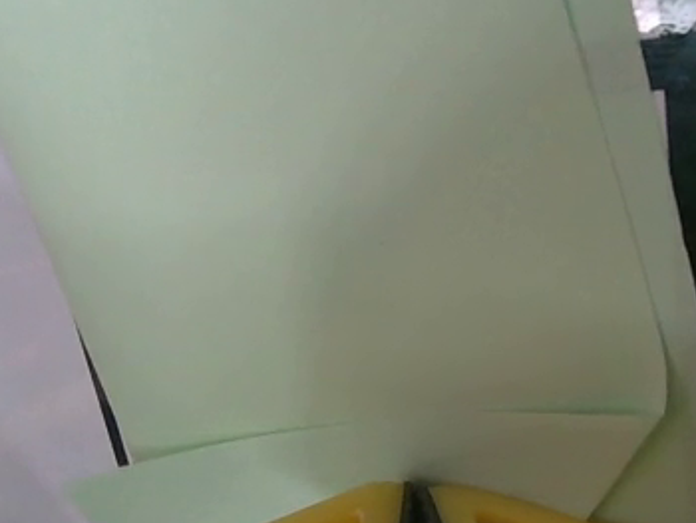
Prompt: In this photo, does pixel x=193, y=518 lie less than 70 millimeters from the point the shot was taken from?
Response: no

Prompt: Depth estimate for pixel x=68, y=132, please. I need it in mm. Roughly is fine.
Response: 114 millimeters

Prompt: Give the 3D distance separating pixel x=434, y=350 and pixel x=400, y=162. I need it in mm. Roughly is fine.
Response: 21 millimeters

